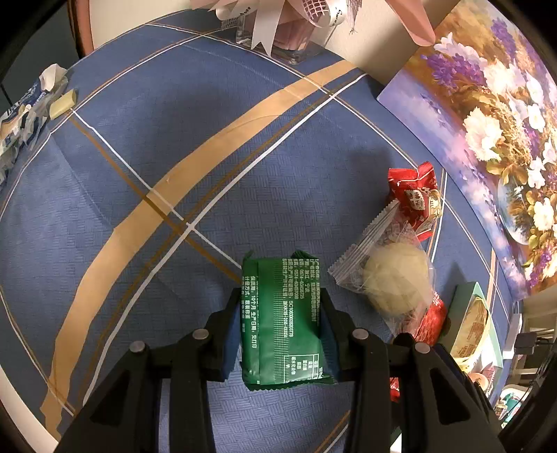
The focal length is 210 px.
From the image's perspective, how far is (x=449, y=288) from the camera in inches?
7.50

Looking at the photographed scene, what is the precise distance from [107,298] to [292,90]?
0.871ft

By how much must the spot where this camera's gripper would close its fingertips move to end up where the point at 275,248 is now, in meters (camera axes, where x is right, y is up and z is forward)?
(-0.001, 0.028, 0.020)

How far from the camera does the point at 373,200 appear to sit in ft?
0.609

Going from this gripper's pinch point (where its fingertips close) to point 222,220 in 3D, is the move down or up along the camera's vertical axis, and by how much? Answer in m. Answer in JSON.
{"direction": "up", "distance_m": 0.048}

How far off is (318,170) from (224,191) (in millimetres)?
83

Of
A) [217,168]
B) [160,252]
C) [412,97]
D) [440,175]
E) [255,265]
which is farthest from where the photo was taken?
[440,175]

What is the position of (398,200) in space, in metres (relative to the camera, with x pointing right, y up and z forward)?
(0.102, 0.033, 0.157)

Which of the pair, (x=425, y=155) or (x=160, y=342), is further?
(x=425, y=155)

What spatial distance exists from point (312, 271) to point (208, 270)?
0.070 metres

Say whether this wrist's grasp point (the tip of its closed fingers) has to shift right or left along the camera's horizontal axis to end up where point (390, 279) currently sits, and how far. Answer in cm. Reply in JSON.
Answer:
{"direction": "right", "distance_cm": 7.9}

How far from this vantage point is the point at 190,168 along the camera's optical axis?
0.149 metres

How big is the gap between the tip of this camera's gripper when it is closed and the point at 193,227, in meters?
0.073

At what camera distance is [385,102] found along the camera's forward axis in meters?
0.236

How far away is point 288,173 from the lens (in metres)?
0.169

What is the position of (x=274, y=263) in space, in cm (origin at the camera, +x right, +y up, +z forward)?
(-0.1, -1.2, 10.5)

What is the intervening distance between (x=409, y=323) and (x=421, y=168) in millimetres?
135

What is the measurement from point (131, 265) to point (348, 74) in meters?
0.370

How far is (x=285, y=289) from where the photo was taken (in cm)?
10.2

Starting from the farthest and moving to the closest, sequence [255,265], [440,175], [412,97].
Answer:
[440,175] > [412,97] > [255,265]

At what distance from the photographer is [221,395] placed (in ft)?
0.378

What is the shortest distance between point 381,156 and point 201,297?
0.224 m

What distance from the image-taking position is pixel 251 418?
0.377 feet

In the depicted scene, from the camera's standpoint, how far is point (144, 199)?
13.4cm

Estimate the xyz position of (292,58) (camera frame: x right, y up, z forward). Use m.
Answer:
(0.021, 0.251, 0.218)

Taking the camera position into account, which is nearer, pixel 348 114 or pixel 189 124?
pixel 189 124

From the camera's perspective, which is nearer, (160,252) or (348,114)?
(160,252)
